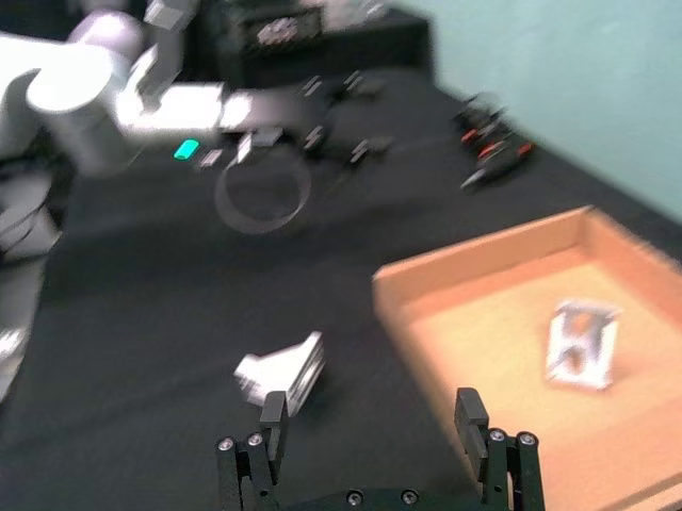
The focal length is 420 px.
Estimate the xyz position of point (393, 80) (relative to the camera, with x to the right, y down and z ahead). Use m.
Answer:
(0.097, -0.318, 0.755)

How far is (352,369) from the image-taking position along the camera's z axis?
0.994 ft

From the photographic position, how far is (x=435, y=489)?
0.24 m

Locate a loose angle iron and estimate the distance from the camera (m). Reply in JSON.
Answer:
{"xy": [282, 373], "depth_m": 0.264}

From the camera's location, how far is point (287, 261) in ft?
1.31

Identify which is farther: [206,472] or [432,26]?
[432,26]

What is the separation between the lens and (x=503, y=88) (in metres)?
0.97

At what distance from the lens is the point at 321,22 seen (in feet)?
3.41

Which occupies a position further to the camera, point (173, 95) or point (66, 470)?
point (173, 95)

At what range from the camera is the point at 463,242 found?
0.40 meters

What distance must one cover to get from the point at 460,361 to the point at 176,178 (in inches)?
16.33

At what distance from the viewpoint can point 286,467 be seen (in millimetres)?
253

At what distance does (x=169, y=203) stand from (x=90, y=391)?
244mm

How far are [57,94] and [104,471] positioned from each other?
0.28 m

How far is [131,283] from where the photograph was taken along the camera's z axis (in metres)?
0.39

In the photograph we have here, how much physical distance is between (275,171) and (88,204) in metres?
0.23

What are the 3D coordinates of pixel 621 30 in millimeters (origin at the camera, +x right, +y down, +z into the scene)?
(456, -367, 673)
